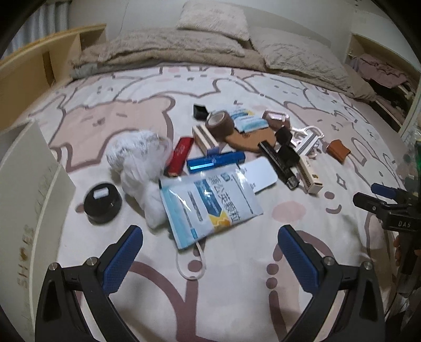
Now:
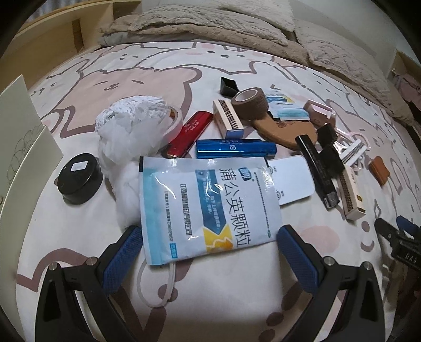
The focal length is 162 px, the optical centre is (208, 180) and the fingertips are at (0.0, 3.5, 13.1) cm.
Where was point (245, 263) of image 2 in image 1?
[241, 234]
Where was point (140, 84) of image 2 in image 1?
[124, 118]
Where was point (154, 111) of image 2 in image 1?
[150, 142]
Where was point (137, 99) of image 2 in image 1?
[136, 135]
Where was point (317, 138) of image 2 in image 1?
[276, 140]
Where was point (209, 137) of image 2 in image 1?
[194, 156]
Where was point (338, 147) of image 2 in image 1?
[294, 142]
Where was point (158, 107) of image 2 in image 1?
[152, 139]
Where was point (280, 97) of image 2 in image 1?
[242, 113]
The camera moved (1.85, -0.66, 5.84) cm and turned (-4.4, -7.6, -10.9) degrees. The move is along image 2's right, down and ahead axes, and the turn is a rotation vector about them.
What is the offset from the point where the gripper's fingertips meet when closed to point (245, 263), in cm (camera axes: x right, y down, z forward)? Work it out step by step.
In image 1: (241, 234)
Lens distortion: too large to triangulate
Depth by eye ≈ 9.9 cm
Right of the camera ≈ 2.5 cm
Down from the camera ≈ 5.7 cm
Offset = (right, down, depth) - fingertips = (2.5, 5.7, 9.9) - (0.0, 3.5, 13.1) = (2.5, 2.2, -3.2) cm
Between the fingers? maybe
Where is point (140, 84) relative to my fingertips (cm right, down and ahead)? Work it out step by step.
In image 1: (124, 118)
Lens distortion: too large to triangulate
Depth by eye ≈ 23.9 cm
Right of the camera ≈ -12.5 cm
Down from the camera ≈ -17.5 cm
Offset = (right, down, depth) - fingertips = (-12.5, -17.5, 23.9) - (0.0, 3.5, 13.1) = (-12.5, -21.0, 10.8) cm
Between the fingers? no
